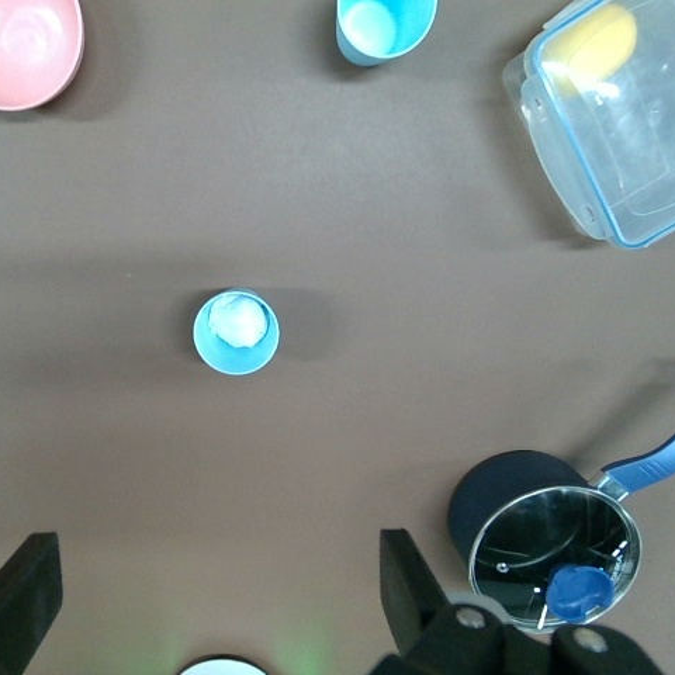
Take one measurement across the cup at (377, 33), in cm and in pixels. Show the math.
Physical size ≈ 7.6 cm
Edges: (336, 33), (426, 33)
Size in the image = 426 - 336 = 90 px
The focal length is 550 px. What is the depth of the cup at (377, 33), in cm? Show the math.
Distance = focal length × physical size / size in the image = 550 × 7.6 / 90 = 46.4 cm
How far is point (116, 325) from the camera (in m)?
0.569
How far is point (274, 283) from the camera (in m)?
0.555
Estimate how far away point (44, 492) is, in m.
0.623
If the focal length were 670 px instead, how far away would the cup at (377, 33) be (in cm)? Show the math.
Distance = focal length × physical size / size in the image = 670 × 7.6 / 90 = 56.6 cm
